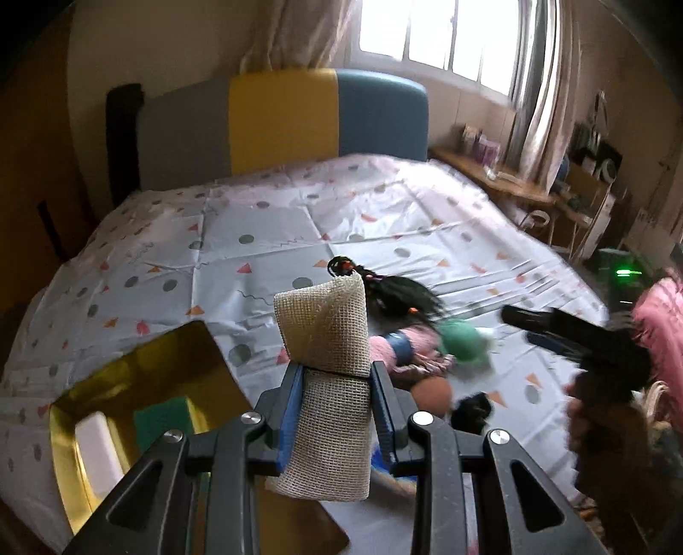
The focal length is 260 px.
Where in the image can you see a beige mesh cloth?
(328, 342)

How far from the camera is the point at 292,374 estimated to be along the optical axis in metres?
0.10

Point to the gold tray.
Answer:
(102, 384)

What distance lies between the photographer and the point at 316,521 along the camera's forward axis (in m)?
0.18

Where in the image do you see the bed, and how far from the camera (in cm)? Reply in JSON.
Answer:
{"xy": [264, 222], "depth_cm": 51.9}

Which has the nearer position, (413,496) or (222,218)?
(413,496)

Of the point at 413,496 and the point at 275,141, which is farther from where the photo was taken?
the point at 275,141

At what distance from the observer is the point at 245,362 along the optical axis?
296 millimetres

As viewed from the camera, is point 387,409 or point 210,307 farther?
point 210,307

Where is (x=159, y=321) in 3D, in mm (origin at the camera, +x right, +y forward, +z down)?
(-257, 322, 34)

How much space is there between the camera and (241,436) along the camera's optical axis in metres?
0.07

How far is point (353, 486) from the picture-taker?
8.5 centimetres

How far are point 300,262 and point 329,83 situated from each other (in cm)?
73.1

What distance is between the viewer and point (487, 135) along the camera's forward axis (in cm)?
114.7

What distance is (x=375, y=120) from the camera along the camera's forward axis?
0.78m

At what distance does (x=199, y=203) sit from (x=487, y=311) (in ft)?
2.18

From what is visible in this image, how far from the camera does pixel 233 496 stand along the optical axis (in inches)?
1.72

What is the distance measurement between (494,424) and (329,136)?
92.2 centimetres

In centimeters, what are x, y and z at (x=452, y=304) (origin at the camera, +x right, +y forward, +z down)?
(18.6, 39.1, 0.9)

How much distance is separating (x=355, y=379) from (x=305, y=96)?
3.069 ft
